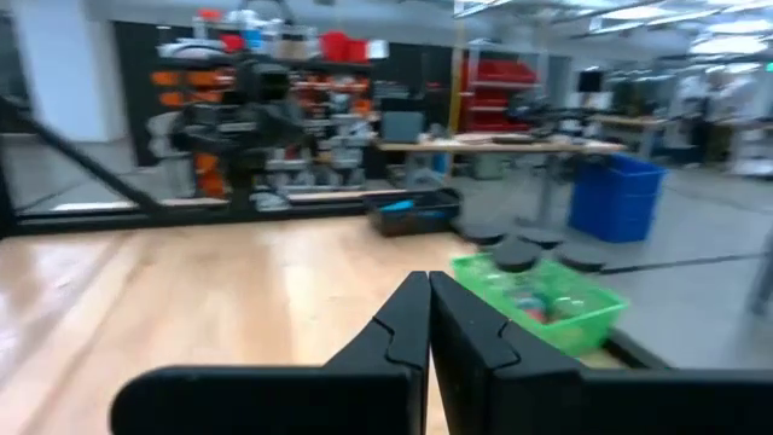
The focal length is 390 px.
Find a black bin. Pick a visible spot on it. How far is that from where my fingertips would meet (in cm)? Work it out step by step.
Where the fingertips would meet: pixel (426, 287), depth ≈ 10.9 cm
Black bin: pixel (428, 218), depth ≈ 68.8 cm
Forward = object depth − fingertip depth = 68.8 − 10.9 = 57.9 cm
Right of the fingertips ≈ 5.9 cm
Down from the fingertips ≈ -2.3 cm
Straight-line distance = √(forward² + right² + down²) = √(57.9² + 5.9² + (-2.3)²) = 58.2 cm
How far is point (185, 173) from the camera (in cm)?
249.6
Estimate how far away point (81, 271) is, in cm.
51.7
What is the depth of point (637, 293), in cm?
225.7
